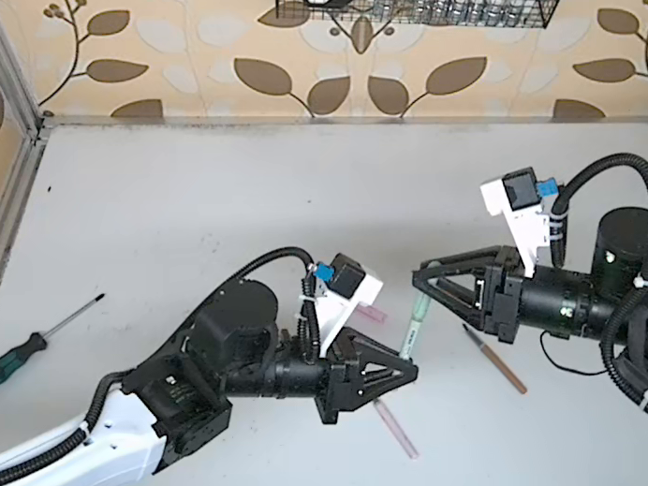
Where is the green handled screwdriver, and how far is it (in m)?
(15, 360), 0.920 m
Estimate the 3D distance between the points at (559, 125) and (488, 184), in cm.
67.5
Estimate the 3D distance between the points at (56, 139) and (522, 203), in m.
0.90
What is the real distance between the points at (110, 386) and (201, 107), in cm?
73.3
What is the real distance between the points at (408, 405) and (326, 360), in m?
0.31
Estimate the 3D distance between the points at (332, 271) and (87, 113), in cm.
78.8
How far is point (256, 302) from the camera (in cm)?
59.1
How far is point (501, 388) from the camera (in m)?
0.92
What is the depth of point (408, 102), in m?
1.24
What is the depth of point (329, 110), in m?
1.25
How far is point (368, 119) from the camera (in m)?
1.25
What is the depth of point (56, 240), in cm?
107.8
